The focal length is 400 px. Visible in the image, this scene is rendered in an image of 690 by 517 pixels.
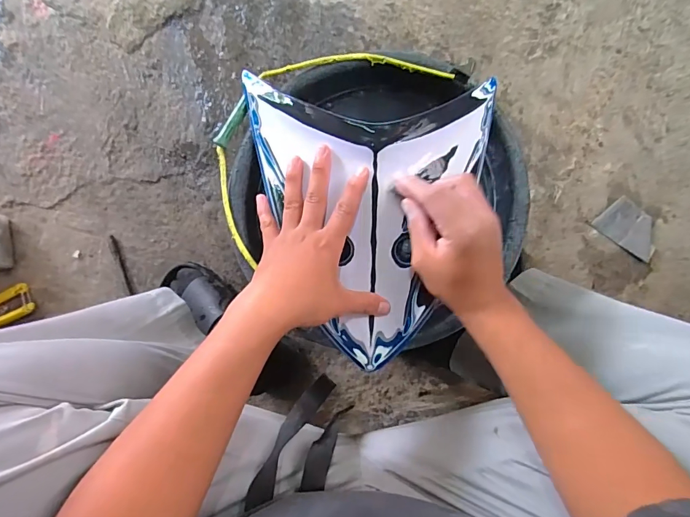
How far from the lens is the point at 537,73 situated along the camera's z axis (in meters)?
0.707

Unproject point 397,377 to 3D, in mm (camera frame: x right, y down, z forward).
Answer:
(91, 205, 696)

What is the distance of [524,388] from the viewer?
0.345 metres

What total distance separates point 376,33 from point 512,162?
1.356 ft

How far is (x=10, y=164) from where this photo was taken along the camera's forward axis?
71.9 cm

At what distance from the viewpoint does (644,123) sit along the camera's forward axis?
694 millimetres

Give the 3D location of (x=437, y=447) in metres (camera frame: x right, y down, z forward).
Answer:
(0.101, 0.207, 0.443)

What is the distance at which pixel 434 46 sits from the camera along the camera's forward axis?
0.711 metres

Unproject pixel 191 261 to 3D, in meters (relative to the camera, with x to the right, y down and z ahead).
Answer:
(-0.258, 0.006, 0.679)

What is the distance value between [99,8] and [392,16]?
0.527m

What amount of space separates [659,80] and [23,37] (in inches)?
44.55

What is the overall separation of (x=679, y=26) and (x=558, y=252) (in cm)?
43.9

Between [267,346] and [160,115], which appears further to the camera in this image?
[160,115]

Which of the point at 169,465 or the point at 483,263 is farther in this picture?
the point at 483,263

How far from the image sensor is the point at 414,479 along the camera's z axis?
43.1 centimetres

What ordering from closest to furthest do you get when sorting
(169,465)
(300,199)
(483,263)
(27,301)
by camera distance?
(169,465), (483,263), (300,199), (27,301)

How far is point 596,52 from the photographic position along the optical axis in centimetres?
70.6

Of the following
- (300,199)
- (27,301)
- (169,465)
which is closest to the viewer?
(169,465)

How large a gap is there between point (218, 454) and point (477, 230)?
27.6cm

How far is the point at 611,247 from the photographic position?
0.694 meters

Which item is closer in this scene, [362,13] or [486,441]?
[486,441]

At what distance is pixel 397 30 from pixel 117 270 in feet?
2.122

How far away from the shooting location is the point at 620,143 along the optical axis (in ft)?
2.291
